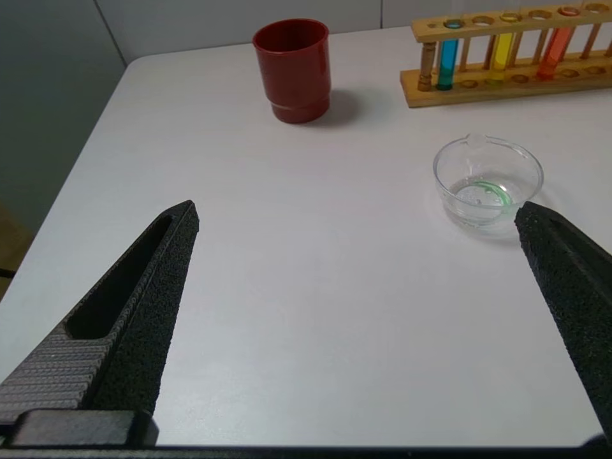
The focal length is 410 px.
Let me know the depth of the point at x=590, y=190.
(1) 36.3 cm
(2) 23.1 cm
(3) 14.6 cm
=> (1)
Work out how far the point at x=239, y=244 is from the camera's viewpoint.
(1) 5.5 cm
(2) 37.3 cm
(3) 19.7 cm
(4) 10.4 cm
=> (2)
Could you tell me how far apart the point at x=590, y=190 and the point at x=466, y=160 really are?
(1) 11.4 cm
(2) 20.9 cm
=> (1)
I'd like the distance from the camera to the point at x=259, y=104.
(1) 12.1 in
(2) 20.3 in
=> (2)
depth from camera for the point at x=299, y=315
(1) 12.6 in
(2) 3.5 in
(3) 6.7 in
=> (1)
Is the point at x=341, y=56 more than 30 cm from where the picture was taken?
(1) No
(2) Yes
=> (2)
